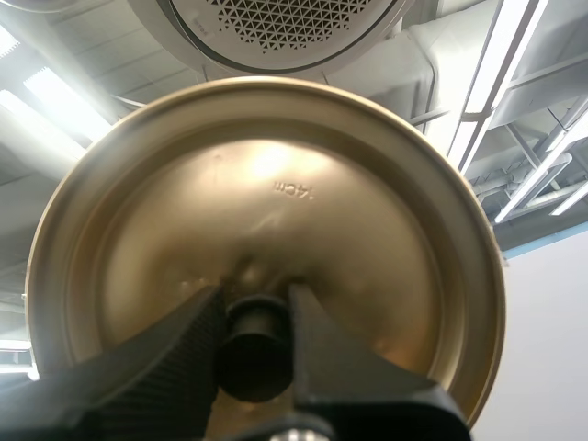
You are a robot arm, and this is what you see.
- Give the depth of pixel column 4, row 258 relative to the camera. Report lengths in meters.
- 2.558 meters
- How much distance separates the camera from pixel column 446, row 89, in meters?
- 1.899 meters
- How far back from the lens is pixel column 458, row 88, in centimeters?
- 189.5 centimeters
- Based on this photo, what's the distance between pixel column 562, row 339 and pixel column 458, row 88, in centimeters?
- 176.0 centimeters
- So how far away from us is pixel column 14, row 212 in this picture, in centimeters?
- 226.7 centimeters
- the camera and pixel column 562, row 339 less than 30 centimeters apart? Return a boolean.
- False
